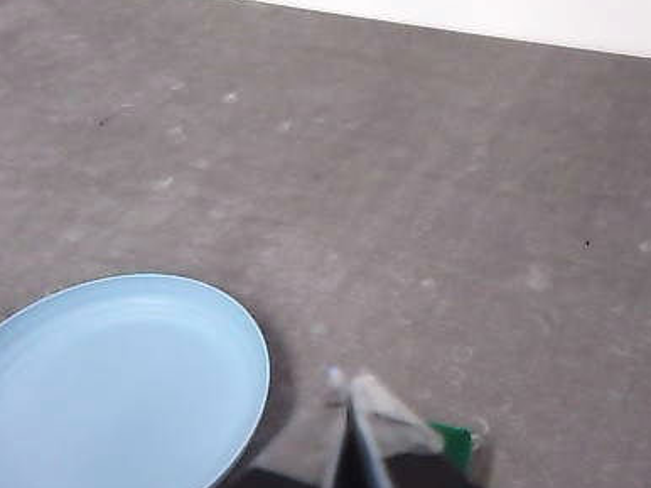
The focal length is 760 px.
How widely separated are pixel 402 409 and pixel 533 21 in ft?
1.582

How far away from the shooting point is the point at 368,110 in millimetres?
715

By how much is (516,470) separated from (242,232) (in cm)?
28.2

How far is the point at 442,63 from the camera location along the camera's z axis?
771 millimetres

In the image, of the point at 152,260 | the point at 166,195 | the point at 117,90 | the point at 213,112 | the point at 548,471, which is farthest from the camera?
the point at 117,90

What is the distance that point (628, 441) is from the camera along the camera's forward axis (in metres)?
0.426

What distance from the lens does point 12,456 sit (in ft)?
1.491

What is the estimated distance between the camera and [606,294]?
511 mm

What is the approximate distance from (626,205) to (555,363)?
17.4cm

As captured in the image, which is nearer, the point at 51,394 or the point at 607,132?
the point at 51,394

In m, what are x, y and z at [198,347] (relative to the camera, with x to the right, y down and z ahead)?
(-0.084, 0.068, 0.504)

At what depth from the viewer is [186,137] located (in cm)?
70.6

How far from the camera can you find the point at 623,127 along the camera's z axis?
65.6 cm

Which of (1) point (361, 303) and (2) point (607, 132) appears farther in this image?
(2) point (607, 132)

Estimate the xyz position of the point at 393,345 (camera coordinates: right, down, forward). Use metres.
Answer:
(0.045, 0.067, 0.497)

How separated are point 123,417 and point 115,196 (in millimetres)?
237

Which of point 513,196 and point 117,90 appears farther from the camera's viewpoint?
point 117,90

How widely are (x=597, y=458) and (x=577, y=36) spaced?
0.483 metres

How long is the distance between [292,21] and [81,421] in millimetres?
553

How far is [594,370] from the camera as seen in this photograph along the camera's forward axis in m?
0.466

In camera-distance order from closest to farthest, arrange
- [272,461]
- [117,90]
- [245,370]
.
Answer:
[272,461], [245,370], [117,90]

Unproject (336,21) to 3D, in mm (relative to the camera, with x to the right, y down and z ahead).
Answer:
(13, -252, 862)

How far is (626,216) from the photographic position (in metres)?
0.569
